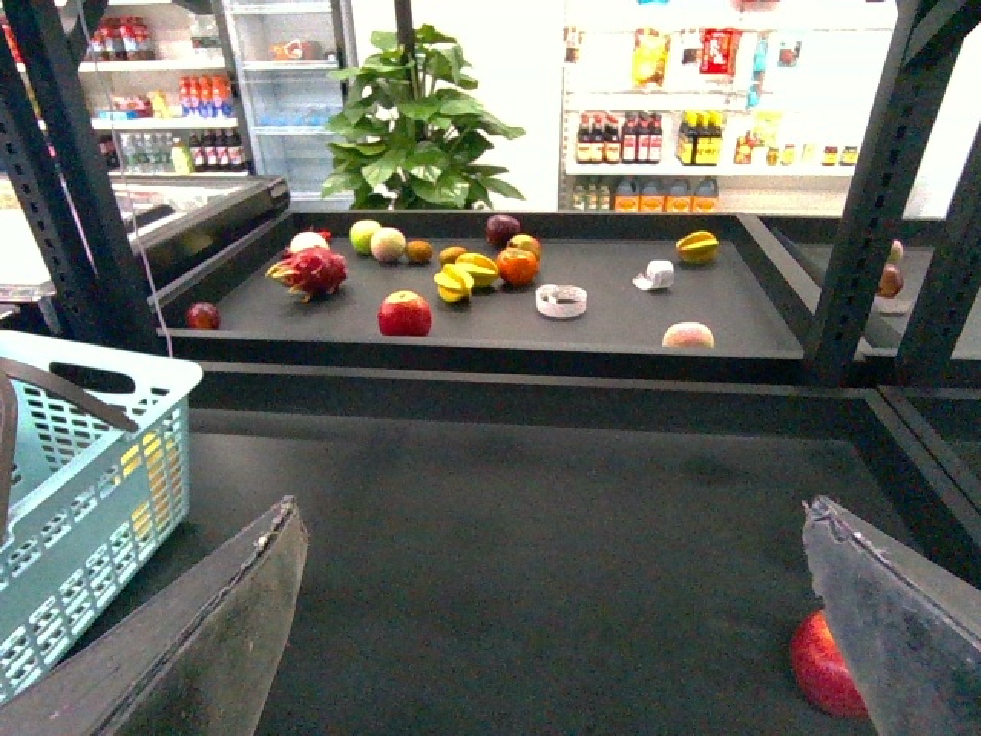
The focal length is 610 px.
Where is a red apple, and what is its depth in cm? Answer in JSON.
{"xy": [403, 313], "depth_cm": 102.6}
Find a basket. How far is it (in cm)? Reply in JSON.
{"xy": [97, 489], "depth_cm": 52.0}
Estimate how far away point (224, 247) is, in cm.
136.9
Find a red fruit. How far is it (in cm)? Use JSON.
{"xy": [314, 272], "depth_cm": 119.5}
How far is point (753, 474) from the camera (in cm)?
74.7
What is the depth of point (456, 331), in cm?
109.3
